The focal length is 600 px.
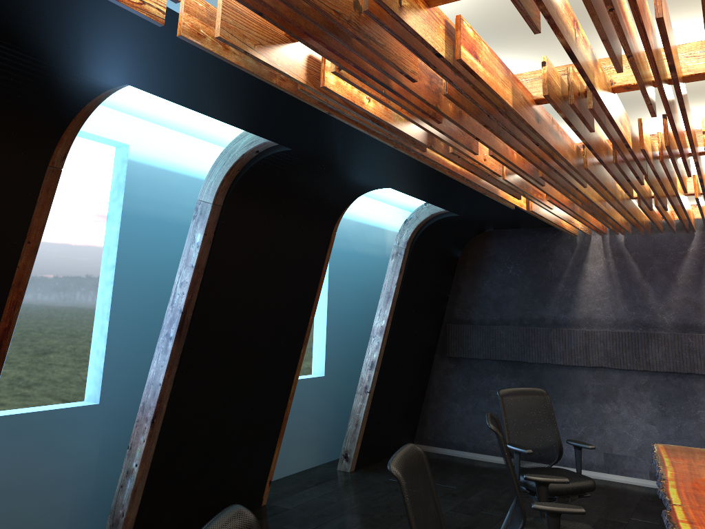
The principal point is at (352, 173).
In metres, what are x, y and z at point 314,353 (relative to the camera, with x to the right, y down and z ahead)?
(-0.50, 2.34, 7.90)

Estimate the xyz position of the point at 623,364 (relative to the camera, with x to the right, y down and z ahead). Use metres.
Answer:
(3.30, 2.32, 7.35)

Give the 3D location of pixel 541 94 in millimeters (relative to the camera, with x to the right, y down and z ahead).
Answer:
(1088, -456, 3477)

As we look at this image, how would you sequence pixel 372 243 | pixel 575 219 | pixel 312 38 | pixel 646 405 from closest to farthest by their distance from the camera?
pixel 312 38
pixel 575 219
pixel 646 405
pixel 372 243

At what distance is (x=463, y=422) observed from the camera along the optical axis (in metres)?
8.25

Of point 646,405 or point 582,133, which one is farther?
point 646,405

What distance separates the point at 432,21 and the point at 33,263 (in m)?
2.75

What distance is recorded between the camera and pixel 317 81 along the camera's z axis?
9.72 ft

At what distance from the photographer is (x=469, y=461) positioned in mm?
7952

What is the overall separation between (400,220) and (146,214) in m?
5.13

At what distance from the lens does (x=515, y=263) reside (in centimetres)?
833

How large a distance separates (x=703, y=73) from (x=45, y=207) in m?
3.72

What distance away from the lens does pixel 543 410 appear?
18.1 ft

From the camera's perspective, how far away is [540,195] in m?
5.59

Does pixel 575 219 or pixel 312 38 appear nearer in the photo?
pixel 312 38

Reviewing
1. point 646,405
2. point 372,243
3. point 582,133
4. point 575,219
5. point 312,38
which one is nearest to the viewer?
point 312,38

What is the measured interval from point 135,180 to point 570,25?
168 inches

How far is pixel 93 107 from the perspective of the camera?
11.7 ft

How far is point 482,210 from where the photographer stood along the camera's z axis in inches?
270

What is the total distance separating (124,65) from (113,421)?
347cm

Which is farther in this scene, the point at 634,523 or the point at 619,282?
the point at 619,282

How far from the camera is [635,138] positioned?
13.1 ft

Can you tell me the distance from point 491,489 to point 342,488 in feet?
5.41
